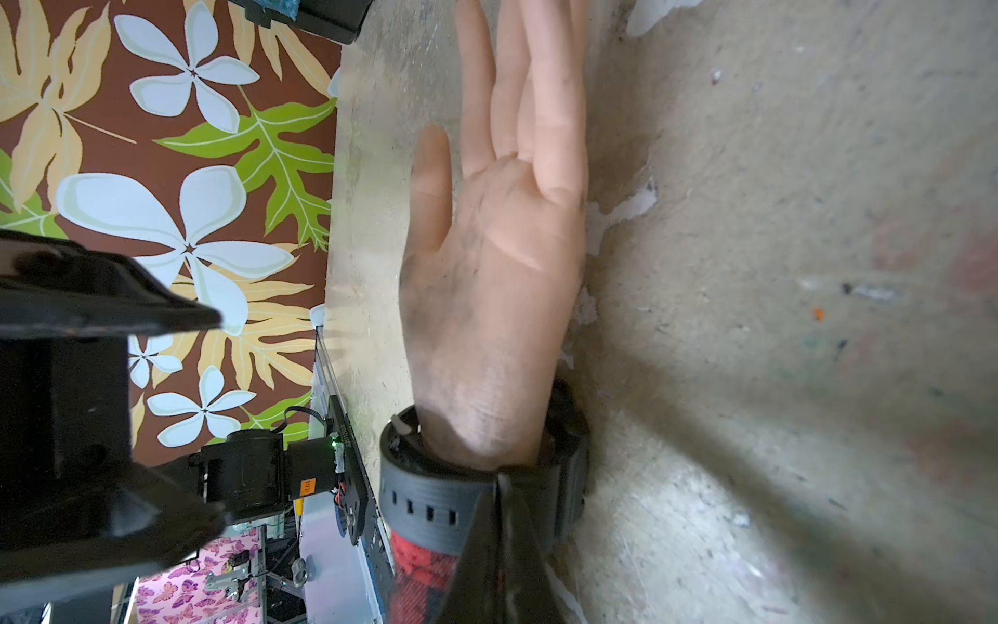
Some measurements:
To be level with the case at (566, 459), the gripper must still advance 0.02 m.
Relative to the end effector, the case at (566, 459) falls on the right.
